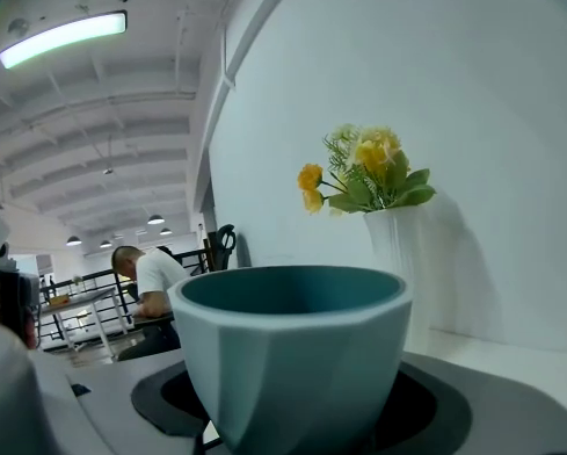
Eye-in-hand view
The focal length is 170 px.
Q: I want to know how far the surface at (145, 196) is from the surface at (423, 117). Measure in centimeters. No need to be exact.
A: around 600 cm
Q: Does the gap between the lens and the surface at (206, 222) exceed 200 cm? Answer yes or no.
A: yes
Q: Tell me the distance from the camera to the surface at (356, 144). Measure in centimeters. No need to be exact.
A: around 20 cm
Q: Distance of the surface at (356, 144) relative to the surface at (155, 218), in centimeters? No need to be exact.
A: around 595 cm
